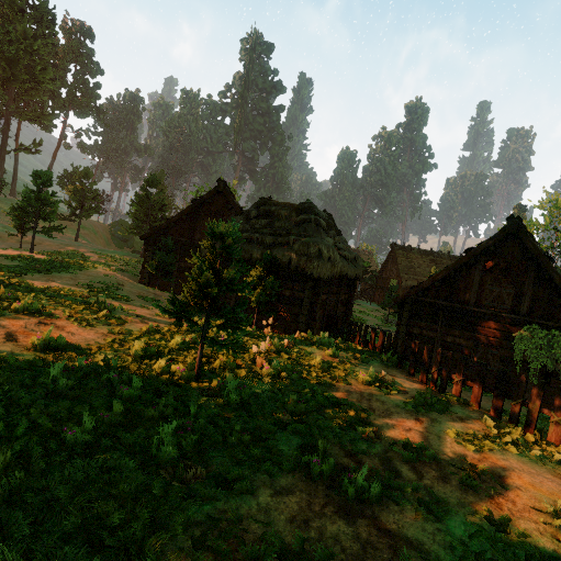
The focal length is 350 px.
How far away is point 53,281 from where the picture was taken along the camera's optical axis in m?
15.3

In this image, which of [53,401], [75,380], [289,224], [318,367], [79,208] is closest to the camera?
[53,401]

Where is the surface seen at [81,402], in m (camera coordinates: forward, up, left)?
(6.02, -2.05, 3.31)

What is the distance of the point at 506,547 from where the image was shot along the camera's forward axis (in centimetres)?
406

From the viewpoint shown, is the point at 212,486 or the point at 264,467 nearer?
the point at 212,486

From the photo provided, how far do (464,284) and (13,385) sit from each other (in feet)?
56.2

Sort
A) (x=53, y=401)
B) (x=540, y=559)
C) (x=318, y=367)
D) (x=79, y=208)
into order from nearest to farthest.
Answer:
1. (x=540, y=559)
2. (x=53, y=401)
3. (x=318, y=367)
4. (x=79, y=208)

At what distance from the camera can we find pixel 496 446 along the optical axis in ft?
21.6

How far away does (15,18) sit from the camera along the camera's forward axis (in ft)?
152

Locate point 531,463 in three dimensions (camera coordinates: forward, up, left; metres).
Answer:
(6.16, -3.36, -4.61)

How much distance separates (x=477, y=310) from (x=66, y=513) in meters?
16.6

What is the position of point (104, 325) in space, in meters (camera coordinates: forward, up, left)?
(10.96, -1.38, 5.32)

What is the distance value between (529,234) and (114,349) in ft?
57.6

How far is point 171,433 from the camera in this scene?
5.08 meters

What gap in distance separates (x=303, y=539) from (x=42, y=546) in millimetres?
2536

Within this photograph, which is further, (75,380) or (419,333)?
(419,333)

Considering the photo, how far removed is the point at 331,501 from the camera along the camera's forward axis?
4.54 meters

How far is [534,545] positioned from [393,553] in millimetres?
1992

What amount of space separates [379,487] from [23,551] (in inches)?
153

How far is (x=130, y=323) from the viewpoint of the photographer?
465 inches

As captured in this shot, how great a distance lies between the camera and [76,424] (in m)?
5.18

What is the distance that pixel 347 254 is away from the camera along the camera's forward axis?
1802cm

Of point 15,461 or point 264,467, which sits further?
point 264,467
